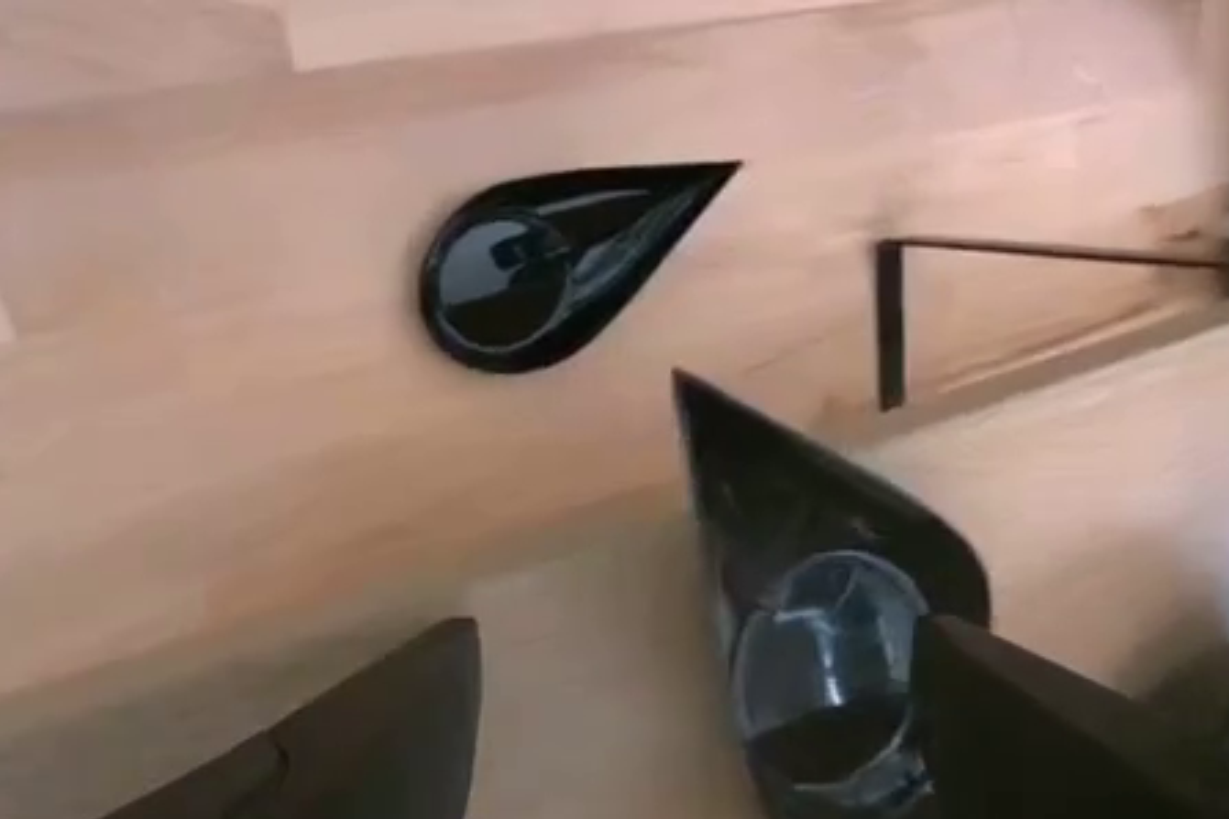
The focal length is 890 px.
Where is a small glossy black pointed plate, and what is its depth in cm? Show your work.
Position in the image: (551, 248)
Edges: (514, 180), (631, 297)
Size in the image = √((631 - 514)² + (297 - 180)²) = 165 px
Actual size ≈ 4.6 cm
Distance = focal length × actual size / size in the image = 890 × 4.6 / 165 = 24.8 cm
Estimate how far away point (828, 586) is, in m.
0.115
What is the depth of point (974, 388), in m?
0.156
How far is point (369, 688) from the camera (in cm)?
8.0
